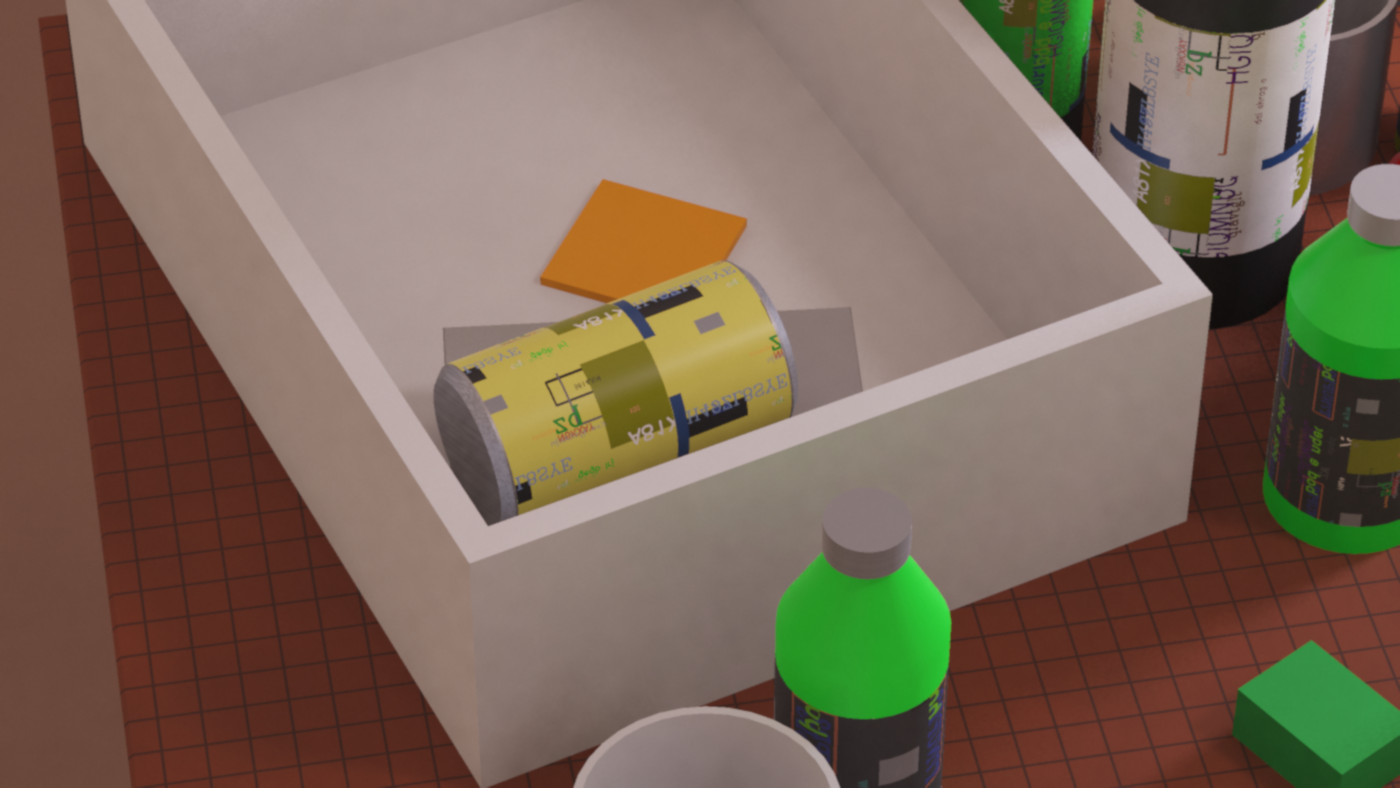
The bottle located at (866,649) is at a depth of 1.5 m.
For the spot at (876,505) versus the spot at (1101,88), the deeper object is the spot at (1101,88).
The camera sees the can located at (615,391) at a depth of 1.6 m.
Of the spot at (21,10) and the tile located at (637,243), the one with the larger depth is the spot at (21,10).
